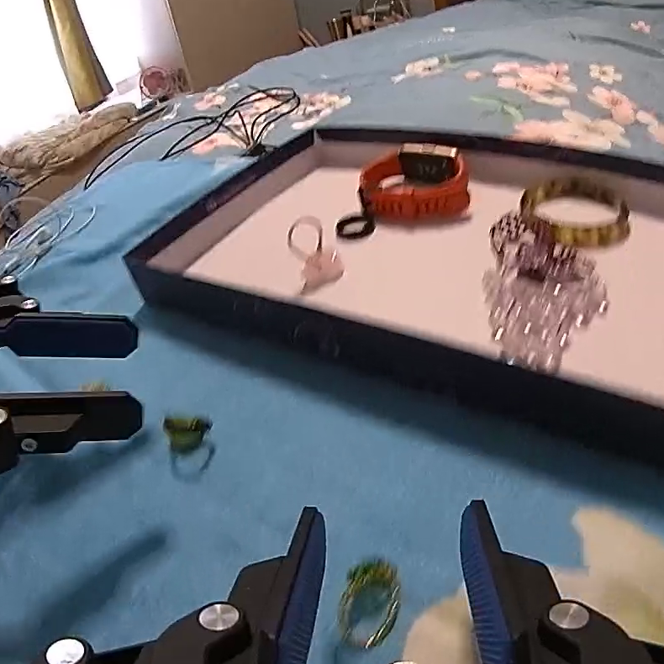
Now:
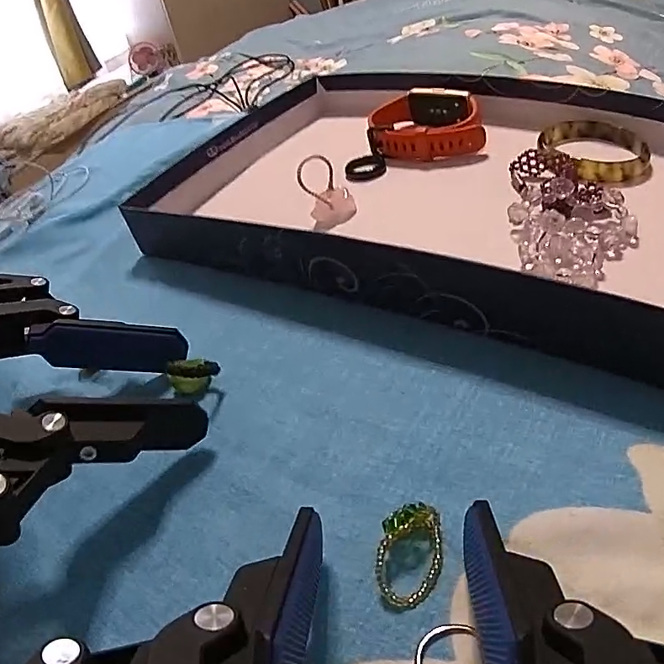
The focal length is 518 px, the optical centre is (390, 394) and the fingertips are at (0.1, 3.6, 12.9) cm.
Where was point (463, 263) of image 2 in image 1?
[433, 340]
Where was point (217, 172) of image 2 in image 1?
[215, 225]
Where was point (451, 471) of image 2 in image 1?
[412, 528]
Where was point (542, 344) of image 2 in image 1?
[503, 412]
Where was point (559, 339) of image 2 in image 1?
[517, 409]
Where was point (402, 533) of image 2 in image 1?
[363, 584]
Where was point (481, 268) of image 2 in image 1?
[449, 345]
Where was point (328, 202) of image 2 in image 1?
[316, 264]
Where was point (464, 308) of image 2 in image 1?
[434, 375]
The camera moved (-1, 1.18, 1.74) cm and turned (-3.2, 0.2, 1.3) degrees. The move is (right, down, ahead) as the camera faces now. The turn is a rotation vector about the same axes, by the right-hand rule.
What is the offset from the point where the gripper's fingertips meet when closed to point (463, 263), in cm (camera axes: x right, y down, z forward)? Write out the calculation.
Match in image 1: (433, 340)
Lens distortion: small
Corrected for the turn = (433, 340) rotated by (3.2, -0.2, -1.3) degrees = (430, 310)
Parallax in y = 310 − 263 = 47 px
Pixels from centre = 310 − 394 = -84 px
Depth = (focal length × move down − pixels from centre × move ahead) / parallax = (518 × 1.18 − (-84) × 1.74) / 47 = (611.24 − (-146.16)) / 47 = 757.4 / 47 = 16.1 cm
Right of the camera = (x − centre x) × depth / focal length = (463 − 390) × 16.1 / 518 = 2.3 cm
Down from the camera = (y − centre y) × depth / focal length = (263 − 394) × 16.1 / 518 = -4.1 cm
Offset = (right, down, depth) − fingertips = (2.3, -4.1, 16.1) − (0.1, 3.6, 12.9) = (2.2, -7.7, 3.2) cm
If I closed now, would that point be between the fingertips? no
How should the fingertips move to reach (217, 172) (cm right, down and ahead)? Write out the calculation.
Match in image 1: (215, 225)
Lens distortion: too large to triangulate
Depth ≈ 28.1 cm
Right of the camera ≈ -10.5 cm
Down from the camera ≈ -13.5 cm
Offset = (right, down, depth) − fingertips = (-10.5, -13.5, 28.1) − (0.1, 3.6, 12.9) = (-10.6, -17.1, 15.2) cm
If I closed now, would that point be between the fingertips? no
